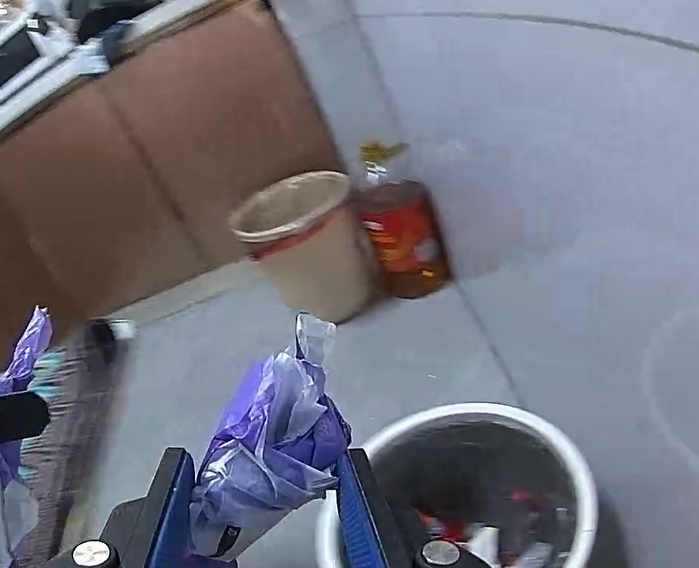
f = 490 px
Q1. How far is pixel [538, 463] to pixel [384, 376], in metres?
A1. ~0.512 m

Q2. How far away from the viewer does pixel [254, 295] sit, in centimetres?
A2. ~132.9 cm

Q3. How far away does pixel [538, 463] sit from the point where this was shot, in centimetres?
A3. ~43.7 cm

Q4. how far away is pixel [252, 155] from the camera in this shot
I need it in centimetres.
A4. ~119.9 cm

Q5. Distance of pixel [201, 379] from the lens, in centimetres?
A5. ~110.0 cm

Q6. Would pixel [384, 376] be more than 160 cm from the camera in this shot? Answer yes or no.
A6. No

